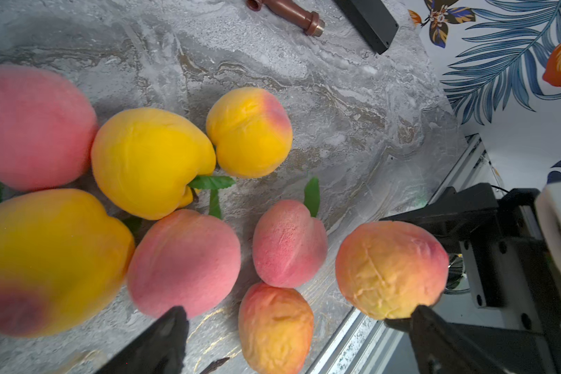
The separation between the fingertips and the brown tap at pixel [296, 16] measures 13 inches.
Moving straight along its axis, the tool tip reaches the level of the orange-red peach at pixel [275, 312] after 3 inches.
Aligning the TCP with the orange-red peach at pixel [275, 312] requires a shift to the left.
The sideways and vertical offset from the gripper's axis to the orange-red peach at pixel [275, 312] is 1 inch left and 4 inches down.
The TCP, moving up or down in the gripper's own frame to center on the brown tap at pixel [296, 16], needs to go 5 inches up.
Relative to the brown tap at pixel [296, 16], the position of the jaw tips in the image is lower.
